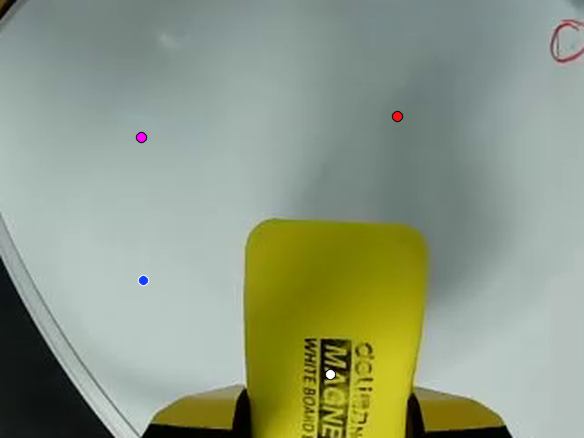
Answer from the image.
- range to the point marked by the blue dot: 7.4 inches
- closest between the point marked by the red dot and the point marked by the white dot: the point marked by the white dot
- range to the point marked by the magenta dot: 7.5 inches
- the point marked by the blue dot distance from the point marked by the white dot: 5.0 inches
